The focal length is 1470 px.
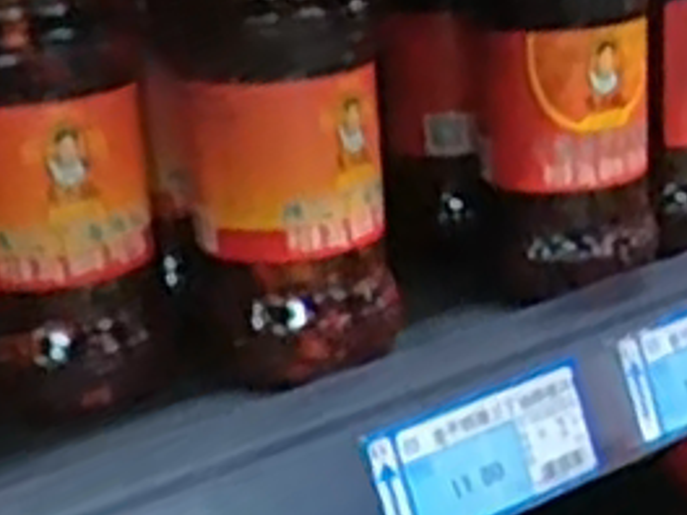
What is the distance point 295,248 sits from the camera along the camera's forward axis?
0.433 meters

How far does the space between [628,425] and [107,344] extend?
0.555ft

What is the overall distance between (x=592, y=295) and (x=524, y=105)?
0.220ft

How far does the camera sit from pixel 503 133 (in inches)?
19.17

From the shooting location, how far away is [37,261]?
1.385 feet

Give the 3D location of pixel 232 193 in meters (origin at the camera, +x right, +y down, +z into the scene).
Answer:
(-0.032, -0.019, 0.434)

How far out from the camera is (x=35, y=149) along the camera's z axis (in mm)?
414

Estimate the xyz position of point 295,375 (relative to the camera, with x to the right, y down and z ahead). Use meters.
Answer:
(-0.014, 0.035, 0.441)

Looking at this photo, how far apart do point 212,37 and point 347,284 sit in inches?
3.31

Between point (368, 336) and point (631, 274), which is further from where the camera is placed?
point (631, 274)

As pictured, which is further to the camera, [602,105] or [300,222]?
[602,105]

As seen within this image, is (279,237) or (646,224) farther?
(646,224)

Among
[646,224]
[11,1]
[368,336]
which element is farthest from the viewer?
[646,224]

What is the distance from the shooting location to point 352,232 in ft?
1.435

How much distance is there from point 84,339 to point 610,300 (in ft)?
0.560

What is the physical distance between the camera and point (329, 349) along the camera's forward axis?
0.443m

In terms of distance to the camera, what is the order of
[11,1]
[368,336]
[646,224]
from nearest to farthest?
[11,1]
[368,336]
[646,224]

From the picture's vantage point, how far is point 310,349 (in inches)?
17.37

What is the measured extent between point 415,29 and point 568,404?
0.160 meters

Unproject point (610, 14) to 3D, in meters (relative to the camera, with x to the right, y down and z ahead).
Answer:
(0.087, -0.080, 0.476)

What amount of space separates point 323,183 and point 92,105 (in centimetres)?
6.9

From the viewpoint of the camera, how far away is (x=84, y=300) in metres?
0.438

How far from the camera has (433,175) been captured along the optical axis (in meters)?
0.555
